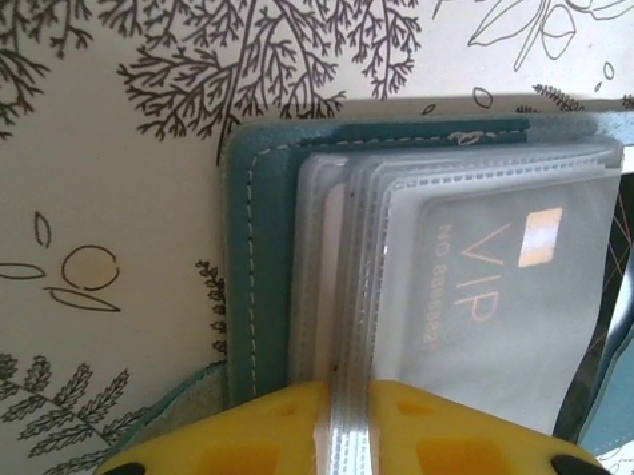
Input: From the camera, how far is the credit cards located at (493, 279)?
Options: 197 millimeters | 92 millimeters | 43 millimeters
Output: 92 millimeters
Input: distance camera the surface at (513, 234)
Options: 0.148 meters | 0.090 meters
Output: 0.090 meters
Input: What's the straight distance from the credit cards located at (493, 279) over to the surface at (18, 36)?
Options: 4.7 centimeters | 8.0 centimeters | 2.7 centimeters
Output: 8.0 centimeters
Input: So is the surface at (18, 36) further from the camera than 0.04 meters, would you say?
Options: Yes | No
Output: Yes
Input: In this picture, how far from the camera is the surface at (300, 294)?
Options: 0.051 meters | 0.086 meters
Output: 0.086 meters
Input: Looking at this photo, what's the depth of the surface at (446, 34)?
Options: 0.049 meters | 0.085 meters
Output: 0.085 meters
